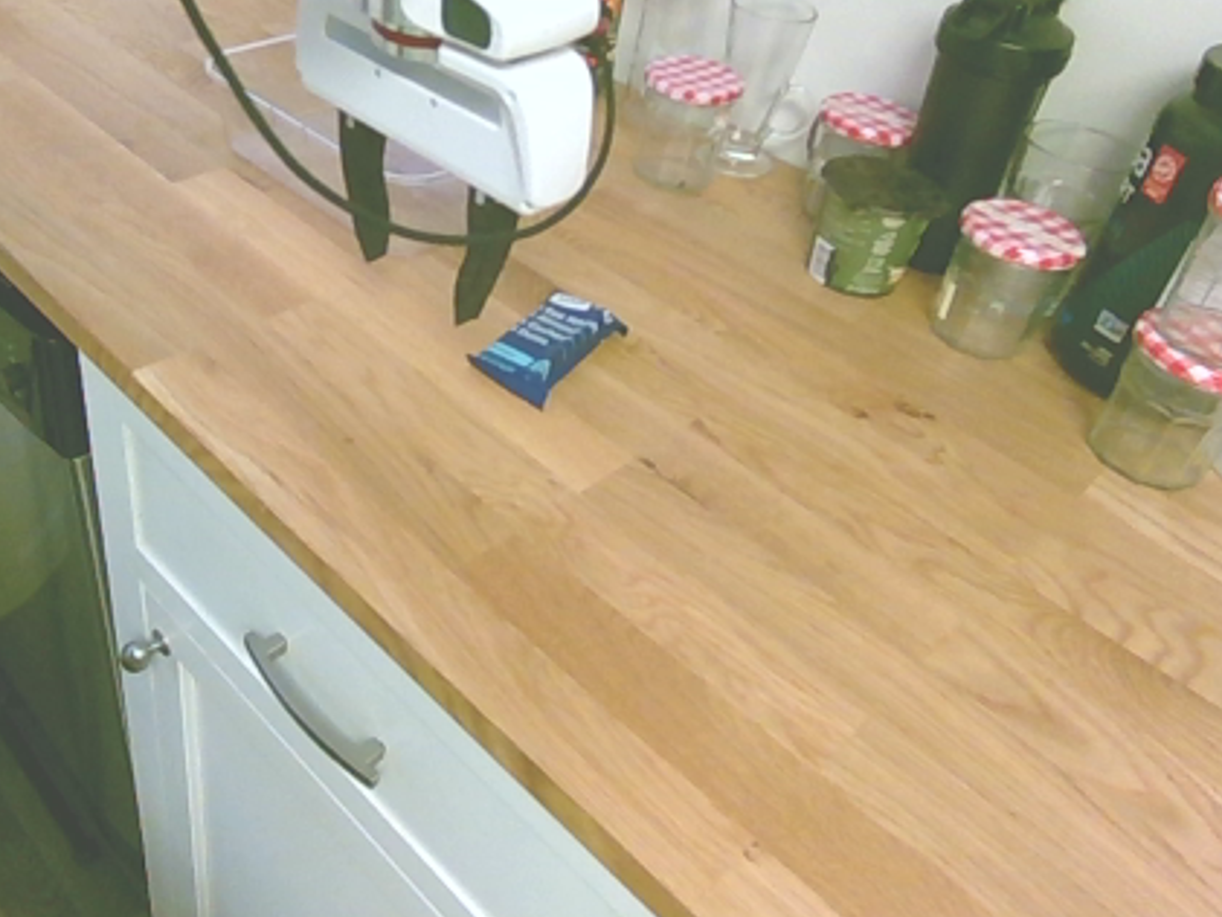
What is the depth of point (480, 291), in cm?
63.7
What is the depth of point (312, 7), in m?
0.623
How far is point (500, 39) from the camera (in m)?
0.505
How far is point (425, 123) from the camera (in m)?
0.589
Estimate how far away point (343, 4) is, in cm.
60.1
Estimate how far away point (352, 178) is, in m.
0.671
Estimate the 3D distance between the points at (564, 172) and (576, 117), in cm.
2.7
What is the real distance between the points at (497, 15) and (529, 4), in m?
0.018
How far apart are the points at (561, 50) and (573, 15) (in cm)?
1.9
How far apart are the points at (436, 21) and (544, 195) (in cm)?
9.6
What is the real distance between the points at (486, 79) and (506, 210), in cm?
8.2
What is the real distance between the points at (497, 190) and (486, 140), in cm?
2.5
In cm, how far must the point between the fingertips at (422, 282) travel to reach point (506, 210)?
9.7
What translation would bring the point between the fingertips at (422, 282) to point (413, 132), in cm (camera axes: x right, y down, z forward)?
-0.2, -7.3, -8.1
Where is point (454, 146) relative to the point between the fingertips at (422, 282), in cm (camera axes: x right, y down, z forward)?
2.0, -6.2, -10.1
